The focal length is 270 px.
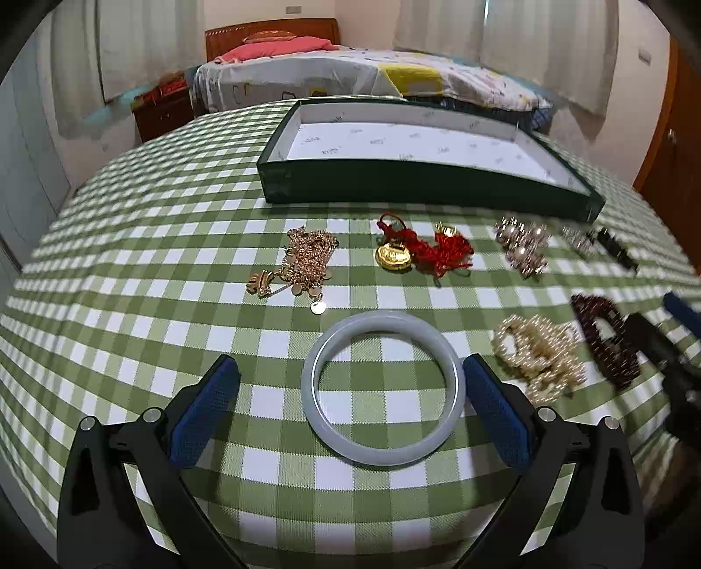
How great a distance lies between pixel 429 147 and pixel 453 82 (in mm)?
578

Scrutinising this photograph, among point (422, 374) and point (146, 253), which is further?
point (146, 253)

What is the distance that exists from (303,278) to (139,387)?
0.365 feet

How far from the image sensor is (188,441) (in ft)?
0.205

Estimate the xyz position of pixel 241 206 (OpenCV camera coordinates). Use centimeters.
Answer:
(-8.5, -5.9, 19.3)

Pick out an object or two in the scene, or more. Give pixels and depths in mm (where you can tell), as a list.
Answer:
- pearl strand [540,354]
- pale jade bangle [380,388]
- gold lock [394,257]: 152 mm
- sparkling brooch [521,247]: 154 mm
- gold chain necklace [302,262]

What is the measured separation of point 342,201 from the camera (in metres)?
0.194

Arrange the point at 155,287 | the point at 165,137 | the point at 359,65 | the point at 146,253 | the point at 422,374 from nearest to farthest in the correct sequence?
the point at 422,374 < the point at 155,287 < the point at 146,253 < the point at 165,137 < the point at 359,65

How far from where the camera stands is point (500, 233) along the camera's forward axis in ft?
0.557

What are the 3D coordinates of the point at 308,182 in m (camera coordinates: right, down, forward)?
(-0.029, -0.069, 0.178)

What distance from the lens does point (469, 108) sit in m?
0.690

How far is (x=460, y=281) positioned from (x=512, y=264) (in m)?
0.045

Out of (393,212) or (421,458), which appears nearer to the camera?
(421,458)

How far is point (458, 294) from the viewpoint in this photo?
0.142m

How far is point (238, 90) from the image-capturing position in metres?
0.985

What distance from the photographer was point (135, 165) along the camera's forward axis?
285 mm

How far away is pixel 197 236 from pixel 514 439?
0.211 metres

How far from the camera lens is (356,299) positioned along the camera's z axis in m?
0.139
